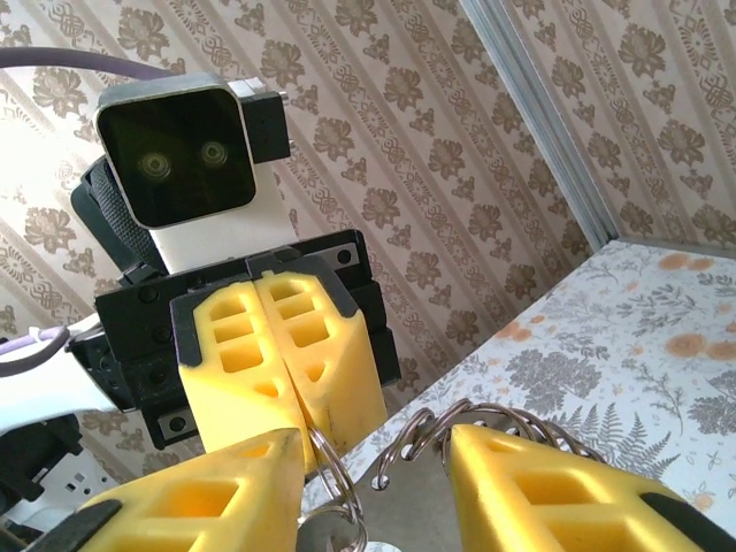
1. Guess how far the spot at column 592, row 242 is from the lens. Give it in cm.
86 cm
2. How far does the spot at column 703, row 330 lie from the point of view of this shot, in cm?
53 cm
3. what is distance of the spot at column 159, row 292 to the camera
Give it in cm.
16 cm
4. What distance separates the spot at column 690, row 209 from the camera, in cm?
66 cm
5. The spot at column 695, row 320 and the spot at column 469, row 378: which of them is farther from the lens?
the spot at column 469, row 378
